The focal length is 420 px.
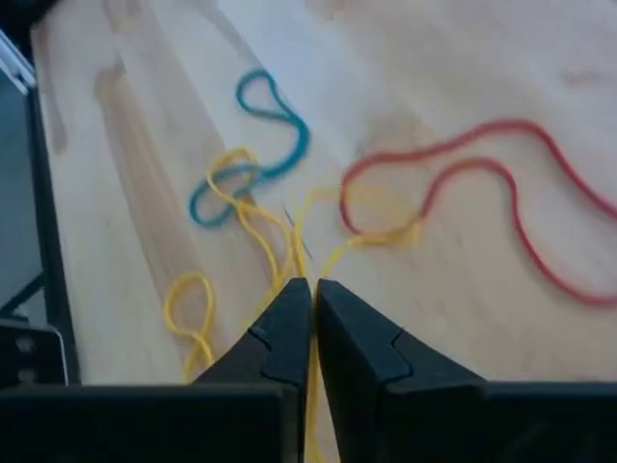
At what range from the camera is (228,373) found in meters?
0.060

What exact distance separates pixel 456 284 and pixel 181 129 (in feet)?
0.646

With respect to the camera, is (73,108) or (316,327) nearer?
(316,327)

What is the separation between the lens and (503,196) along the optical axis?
0.172m

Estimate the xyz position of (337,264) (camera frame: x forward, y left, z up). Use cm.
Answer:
(19.0, -1.3, -1.5)

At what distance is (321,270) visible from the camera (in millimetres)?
192

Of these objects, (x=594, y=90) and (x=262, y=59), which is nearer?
(x=594, y=90)

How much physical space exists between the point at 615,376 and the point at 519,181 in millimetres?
74

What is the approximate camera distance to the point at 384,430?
62mm

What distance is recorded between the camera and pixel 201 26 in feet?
1.010

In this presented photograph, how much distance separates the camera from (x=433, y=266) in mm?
172

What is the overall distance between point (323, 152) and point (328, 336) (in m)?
0.141

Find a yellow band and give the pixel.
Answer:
(298,257)

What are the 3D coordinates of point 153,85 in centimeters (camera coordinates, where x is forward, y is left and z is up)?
(30.5, 11.6, 10.9)

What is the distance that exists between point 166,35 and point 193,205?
16.9 cm

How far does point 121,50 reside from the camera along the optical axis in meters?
0.346

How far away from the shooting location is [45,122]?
35.8 cm

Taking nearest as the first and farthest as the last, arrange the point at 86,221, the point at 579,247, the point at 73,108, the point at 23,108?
the point at 579,247 → the point at 86,221 → the point at 73,108 → the point at 23,108
